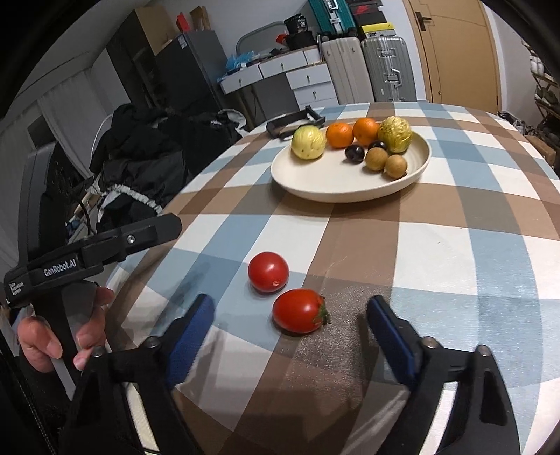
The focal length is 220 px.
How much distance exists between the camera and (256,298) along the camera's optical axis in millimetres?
162

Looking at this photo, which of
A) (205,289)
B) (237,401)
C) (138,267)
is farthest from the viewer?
(138,267)

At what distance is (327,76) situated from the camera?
127.4 centimetres

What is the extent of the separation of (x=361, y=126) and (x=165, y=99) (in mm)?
2684

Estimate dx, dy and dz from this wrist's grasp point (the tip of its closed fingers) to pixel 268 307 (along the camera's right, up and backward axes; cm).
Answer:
(-1.7, -1.1, -2.5)

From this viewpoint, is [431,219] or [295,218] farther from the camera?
[295,218]

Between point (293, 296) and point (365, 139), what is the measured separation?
0.235 metres

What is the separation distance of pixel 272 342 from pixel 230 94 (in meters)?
2.272

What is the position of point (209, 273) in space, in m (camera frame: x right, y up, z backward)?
(-0.080, -0.030, -0.201)

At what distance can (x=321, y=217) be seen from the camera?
0.665ft

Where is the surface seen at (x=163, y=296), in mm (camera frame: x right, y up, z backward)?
(-137, -59, -199)

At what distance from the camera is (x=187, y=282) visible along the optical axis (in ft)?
0.662

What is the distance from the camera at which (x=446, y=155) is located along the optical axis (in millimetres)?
210

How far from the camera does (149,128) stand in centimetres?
55.3

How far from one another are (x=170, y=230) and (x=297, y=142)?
0.201 m

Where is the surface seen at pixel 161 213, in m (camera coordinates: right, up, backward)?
(-0.255, 0.057, -0.368)

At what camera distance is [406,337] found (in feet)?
0.230

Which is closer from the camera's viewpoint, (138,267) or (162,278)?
(162,278)

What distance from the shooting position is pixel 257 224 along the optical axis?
0.746ft

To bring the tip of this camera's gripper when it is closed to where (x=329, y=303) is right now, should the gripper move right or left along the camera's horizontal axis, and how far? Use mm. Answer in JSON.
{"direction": "right", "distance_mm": 25}

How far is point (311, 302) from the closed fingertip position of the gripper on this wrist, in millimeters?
14

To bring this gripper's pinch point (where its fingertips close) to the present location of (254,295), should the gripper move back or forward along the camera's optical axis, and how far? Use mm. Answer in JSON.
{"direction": "forward", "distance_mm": 36}

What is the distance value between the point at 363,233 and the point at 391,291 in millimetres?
59

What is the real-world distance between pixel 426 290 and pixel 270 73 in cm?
188.6

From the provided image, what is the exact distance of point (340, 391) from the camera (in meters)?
0.098

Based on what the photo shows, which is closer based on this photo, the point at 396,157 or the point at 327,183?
the point at 396,157

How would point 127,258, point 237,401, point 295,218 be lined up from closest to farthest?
point 237,401 → point 295,218 → point 127,258
